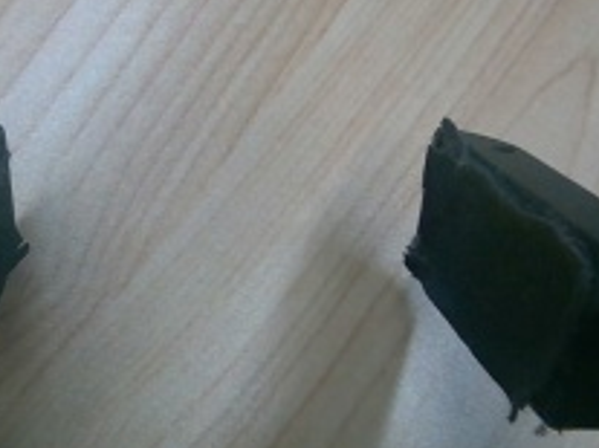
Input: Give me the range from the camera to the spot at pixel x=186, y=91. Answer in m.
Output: 0.118 metres
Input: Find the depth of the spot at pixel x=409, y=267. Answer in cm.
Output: 11.5 centimetres
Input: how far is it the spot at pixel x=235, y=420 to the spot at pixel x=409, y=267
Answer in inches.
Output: 1.6 inches
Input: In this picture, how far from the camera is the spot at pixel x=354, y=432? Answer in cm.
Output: 10.2 centimetres
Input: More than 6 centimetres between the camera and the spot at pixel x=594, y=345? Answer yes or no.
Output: yes
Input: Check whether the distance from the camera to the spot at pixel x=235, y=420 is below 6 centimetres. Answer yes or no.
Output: no
